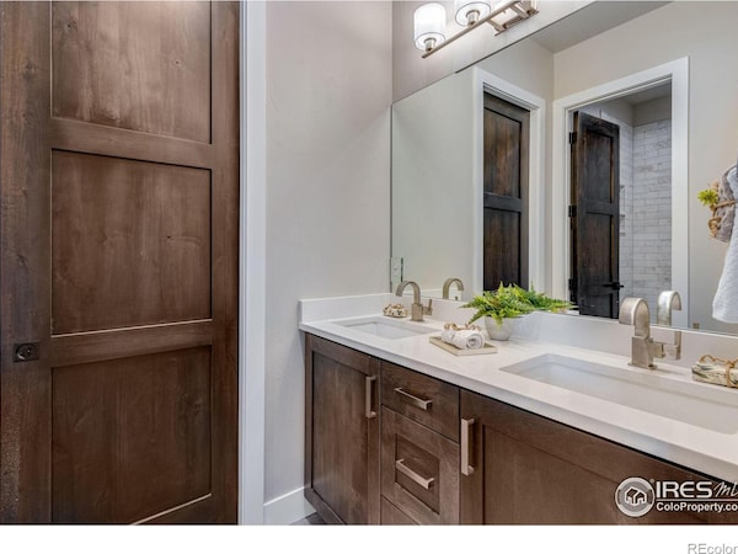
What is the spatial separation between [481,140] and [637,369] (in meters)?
1.04

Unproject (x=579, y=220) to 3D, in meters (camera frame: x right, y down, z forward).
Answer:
(0.73, -0.19, 1.36)

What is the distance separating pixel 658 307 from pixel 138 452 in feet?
5.79

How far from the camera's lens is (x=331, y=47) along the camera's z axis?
178 centimetres

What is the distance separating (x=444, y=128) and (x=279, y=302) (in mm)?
1074

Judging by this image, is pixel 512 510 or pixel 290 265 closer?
pixel 512 510

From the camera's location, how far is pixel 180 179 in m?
1.45

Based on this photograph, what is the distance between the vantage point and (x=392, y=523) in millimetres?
1243

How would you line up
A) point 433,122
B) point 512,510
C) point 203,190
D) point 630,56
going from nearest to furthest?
point 512,510, point 630,56, point 203,190, point 433,122

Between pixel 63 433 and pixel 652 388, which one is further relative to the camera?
pixel 63 433

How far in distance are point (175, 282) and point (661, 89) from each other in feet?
5.53

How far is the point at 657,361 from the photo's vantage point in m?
1.13

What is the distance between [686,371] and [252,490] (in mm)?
1540

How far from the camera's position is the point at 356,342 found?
4.54ft

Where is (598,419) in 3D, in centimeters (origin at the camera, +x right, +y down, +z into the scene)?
(45, 28, 76)

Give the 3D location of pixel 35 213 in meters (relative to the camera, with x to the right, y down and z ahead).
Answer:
(-1.01, -0.19, 1.20)

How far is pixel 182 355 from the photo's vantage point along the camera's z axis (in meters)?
1.48

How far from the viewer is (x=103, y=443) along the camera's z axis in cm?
134

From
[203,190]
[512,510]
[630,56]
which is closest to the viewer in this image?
[512,510]

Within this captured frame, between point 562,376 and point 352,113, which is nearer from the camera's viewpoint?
point 562,376

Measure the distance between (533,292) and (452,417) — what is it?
646 mm

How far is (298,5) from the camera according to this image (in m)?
1.67

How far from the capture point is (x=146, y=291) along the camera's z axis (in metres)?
1.39
